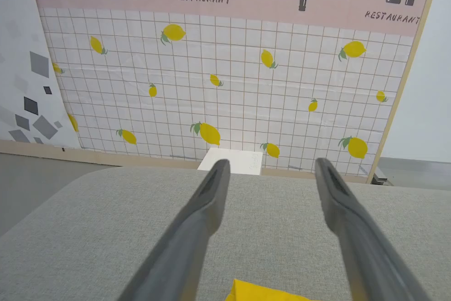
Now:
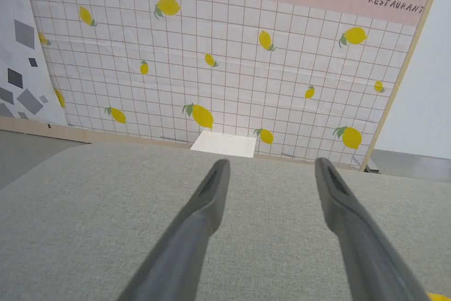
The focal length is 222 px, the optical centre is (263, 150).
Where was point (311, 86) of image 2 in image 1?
[314, 99]
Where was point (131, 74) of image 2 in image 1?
[140, 97]
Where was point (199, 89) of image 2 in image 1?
[206, 108]
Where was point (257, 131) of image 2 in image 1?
[263, 146]
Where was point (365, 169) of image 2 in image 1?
[373, 178]
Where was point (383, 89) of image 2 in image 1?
[385, 99]
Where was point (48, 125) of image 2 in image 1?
[62, 148]
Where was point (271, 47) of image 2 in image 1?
[273, 65]
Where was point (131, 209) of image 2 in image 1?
[147, 233]
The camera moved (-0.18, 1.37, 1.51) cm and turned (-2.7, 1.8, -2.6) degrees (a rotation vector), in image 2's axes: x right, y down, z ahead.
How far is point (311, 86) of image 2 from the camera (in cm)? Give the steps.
Match in image 1: (314, 99)
Lens distortion: small
Without the rotation = (314, 99) rotated by (2.7, -1.8, 2.6) degrees = (310, 90)
Parallax in y = 90 - 86 = 4 px, too small to triangulate
Depth ≈ 78.7 cm
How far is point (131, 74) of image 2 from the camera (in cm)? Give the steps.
Match in image 1: (140, 97)
Lens distortion: small
Without the rotation = (140, 97) rotated by (2.7, -1.8, 2.6) degrees = (132, 79)
Parallax in y = 79 - 74 = 5 px, too small to triangulate
Depth ≈ 79.8 cm
